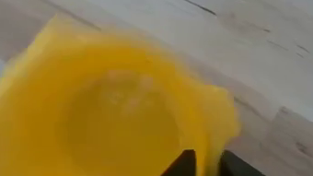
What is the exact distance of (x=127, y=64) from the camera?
0.144 m

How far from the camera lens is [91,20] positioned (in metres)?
0.151

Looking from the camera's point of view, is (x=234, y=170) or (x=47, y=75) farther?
(x=47, y=75)

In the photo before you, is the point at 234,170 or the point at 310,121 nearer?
the point at 234,170

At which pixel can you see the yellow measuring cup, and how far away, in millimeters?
(97, 133), 146 millimeters

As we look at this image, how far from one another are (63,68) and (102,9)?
1.35 inches

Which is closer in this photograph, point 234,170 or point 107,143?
point 234,170

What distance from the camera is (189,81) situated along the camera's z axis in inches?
5.75

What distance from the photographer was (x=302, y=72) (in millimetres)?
147

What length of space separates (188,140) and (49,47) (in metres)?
0.081

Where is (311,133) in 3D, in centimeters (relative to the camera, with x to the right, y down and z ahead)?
(8.0, 2.3, 14.6)

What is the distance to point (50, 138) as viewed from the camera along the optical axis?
14.6cm

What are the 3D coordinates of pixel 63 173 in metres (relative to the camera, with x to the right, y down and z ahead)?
(-0.045, 0.042, 0.145)

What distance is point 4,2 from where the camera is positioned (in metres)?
0.153

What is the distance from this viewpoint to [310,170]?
0.479 feet

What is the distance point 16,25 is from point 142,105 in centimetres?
7.3

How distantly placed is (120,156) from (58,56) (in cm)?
5.7

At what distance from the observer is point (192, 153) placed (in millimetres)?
100
